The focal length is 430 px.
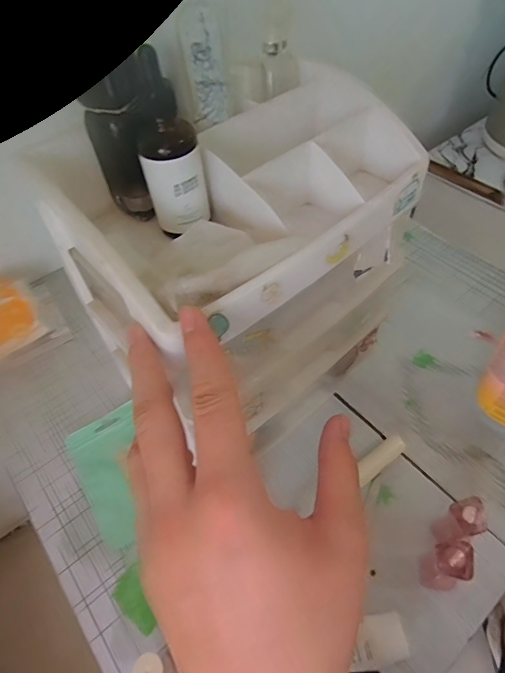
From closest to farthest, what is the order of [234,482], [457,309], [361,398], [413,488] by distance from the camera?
[234,482] < [413,488] < [361,398] < [457,309]

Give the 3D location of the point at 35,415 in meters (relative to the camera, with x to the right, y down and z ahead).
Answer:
(-0.230, 0.084, 0.449)

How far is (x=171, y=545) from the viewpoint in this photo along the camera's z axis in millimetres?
174

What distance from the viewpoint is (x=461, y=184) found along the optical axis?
2.763ft

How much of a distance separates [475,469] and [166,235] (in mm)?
344

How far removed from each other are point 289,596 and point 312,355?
0.229 m

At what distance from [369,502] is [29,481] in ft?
1.056

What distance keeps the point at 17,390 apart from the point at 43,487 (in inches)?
4.53

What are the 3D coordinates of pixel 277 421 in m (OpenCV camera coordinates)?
(0.025, 0.084, 0.420)

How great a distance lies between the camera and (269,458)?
40.1 cm

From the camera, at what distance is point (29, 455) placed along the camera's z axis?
429 millimetres

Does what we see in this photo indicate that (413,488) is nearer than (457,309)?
Yes

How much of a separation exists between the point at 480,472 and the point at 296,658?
11.87 inches

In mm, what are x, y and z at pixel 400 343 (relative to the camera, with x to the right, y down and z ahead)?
(169, 9, 486)

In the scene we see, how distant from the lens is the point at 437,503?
1.228ft

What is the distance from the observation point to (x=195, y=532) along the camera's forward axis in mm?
172

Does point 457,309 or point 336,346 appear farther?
point 457,309

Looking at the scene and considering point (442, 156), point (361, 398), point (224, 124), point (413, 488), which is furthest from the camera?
point (442, 156)

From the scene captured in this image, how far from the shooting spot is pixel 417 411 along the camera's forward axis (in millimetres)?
432

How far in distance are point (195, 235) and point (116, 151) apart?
7.7cm

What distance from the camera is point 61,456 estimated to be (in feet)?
1.399

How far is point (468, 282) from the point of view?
54.1 cm

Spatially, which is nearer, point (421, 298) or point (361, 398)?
point (361, 398)
